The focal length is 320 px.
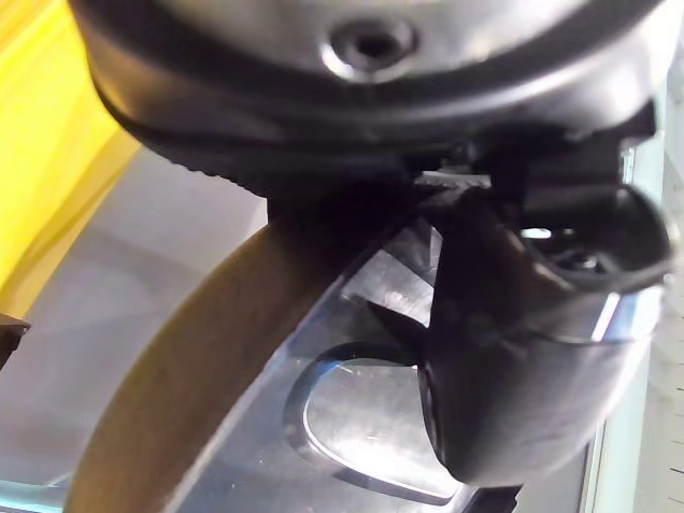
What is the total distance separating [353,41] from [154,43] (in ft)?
0.073

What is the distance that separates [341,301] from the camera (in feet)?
0.221

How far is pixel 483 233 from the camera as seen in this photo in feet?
0.150

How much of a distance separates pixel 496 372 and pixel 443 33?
0.043 meters

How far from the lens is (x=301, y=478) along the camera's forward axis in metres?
0.079

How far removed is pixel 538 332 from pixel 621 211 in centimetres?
2.1

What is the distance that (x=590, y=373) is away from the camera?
1.56 inches

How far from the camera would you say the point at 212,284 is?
0.208ft

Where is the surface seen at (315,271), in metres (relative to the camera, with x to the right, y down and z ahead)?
(-0.005, 0.003, 0.057)

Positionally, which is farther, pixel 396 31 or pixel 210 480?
pixel 210 480

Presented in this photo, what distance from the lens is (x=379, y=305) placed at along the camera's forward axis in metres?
0.069

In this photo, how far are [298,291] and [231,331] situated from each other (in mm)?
13

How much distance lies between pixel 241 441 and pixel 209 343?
2.9 cm

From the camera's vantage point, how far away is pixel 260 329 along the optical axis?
53mm

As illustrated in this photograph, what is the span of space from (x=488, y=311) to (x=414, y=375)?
0.042 meters

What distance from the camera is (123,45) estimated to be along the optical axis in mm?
39

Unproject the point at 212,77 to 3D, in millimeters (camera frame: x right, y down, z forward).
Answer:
(-15, -20, 39)

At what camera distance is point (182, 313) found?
2.43 inches

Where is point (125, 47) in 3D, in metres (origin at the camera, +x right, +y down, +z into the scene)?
(-0.025, -0.024, 0.039)

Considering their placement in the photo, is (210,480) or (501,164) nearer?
(501,164)

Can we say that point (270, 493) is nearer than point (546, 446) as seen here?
No
